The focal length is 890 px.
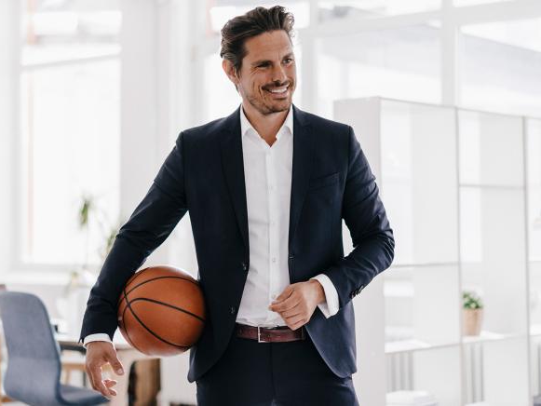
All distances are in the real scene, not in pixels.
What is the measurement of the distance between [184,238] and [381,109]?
8.62ft

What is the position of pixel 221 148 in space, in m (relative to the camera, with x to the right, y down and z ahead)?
(-0.11, -0.12, 2.02)

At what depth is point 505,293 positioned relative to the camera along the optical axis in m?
3.96

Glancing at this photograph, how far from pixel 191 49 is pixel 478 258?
7.81ft

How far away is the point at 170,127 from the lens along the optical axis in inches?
229

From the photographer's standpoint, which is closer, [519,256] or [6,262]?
[519,256]

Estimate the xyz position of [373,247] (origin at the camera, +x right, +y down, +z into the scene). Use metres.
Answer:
(0.23, 0.10, 1.97)

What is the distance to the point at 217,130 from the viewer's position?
6.75 feet

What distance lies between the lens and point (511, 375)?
3.91 meters

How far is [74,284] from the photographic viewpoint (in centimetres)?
598

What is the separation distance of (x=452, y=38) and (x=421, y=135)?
1378 millimetres

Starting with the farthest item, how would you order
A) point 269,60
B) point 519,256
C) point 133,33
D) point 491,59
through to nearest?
point 133,33 > point 491,59 > point 519,256 > point 269,60

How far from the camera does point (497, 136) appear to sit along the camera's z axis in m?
3.94

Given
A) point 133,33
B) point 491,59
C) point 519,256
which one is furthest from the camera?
point 133,33

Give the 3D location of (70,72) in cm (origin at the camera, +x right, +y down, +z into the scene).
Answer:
(-151, -99, 670)

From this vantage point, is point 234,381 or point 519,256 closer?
point 234,381

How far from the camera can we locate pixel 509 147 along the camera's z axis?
3924mm

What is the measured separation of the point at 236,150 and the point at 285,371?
1.65 feet

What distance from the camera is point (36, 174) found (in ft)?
22.7

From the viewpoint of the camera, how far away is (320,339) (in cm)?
192

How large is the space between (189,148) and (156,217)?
0.58 feet

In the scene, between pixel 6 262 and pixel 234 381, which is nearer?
pixel 234 381

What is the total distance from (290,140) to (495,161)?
216 cm
